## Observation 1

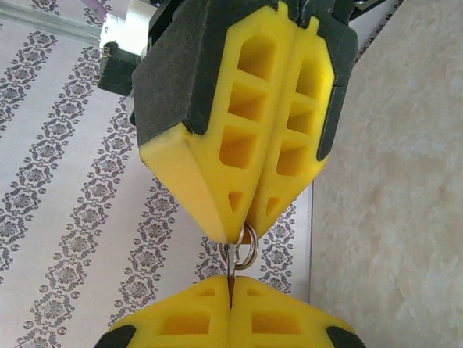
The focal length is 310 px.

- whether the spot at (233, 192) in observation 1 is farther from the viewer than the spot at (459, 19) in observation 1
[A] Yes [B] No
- B
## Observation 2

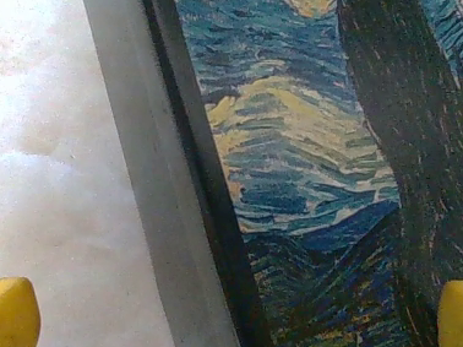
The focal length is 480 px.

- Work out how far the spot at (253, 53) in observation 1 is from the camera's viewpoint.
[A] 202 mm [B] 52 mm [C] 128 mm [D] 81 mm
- D
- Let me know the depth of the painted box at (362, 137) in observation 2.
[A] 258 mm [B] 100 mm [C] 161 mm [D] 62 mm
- B
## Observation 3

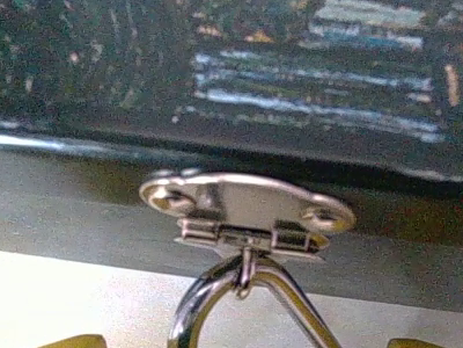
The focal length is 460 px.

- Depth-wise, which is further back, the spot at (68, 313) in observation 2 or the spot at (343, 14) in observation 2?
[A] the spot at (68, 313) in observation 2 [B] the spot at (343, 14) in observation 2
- A
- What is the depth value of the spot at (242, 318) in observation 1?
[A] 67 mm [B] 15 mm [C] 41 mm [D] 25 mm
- A
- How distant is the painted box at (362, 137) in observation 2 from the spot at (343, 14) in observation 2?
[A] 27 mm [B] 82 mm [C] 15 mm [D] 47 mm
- A
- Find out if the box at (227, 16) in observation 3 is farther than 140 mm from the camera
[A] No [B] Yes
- A
